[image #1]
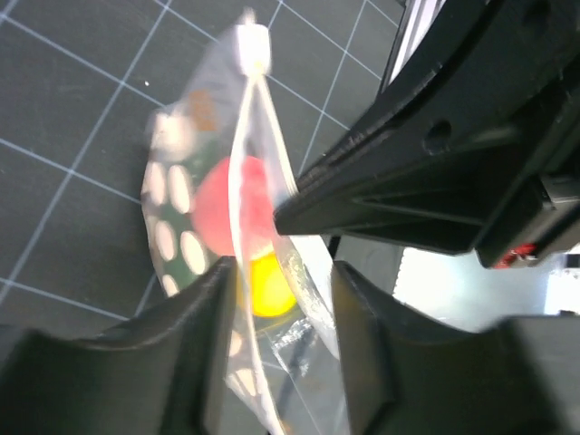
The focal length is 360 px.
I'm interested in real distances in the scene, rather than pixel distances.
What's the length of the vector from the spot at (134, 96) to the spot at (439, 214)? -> approximately 13.4 inches
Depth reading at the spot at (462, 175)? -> approximately 4.8 inches
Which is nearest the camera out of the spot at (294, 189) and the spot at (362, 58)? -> the spot at (294, 189)
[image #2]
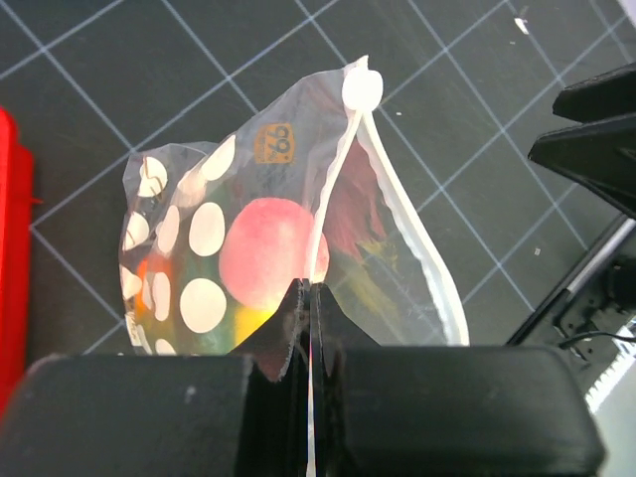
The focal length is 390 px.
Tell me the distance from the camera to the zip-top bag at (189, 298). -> approximately 7.6 inches
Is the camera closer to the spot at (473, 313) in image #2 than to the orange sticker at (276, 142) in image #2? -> no
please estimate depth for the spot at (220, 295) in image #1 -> approximately 4.5 inches
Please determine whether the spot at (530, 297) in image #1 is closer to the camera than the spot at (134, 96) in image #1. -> no
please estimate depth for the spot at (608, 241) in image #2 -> approximately 18.1 inches
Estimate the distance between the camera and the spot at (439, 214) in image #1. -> approximately 5.1 inches
